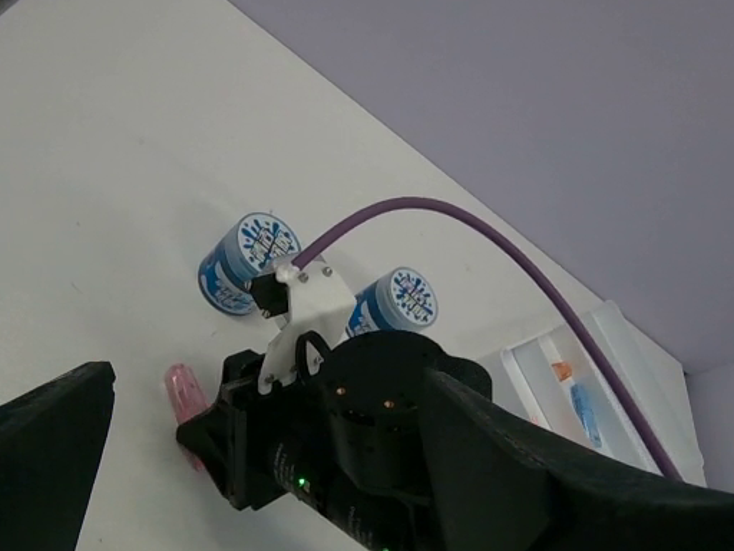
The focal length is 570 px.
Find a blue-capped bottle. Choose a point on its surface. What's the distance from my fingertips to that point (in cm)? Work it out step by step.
Where the fingertips would meet: pixel (262, 379), depth: about 14.9 cm
Blue-capped bottle: pixel (258, 238), depth: about 45.2 cm
Ahead = object depth - fingertip depth = 45.2 - 14.9 = 30.3 cm
Right of the fingertips: about -1.5 cm
Down from the fingertips: about -7.9 cm
Distance = sqrt(ahead^2 + right^2 + down^2) = sqrt(30.3^2 + (-1.5)^2 + (-7.9)^2) = 31.3 cm
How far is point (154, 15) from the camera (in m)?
0.593
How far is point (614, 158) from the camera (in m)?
0.710
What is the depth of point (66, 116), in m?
0.483
